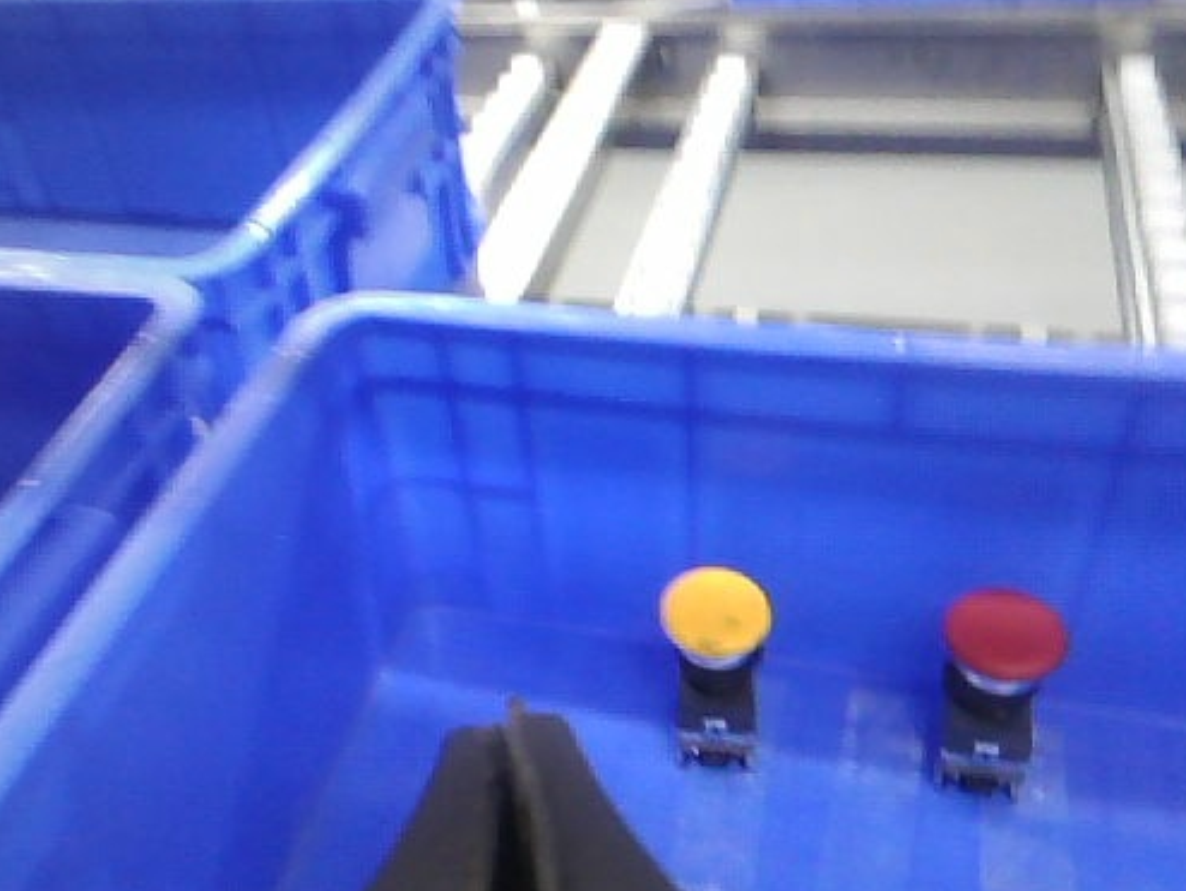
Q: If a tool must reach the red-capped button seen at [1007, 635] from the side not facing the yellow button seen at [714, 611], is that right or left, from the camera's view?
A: Right.
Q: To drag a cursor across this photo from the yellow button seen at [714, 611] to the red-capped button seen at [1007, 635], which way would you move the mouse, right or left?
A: Right.
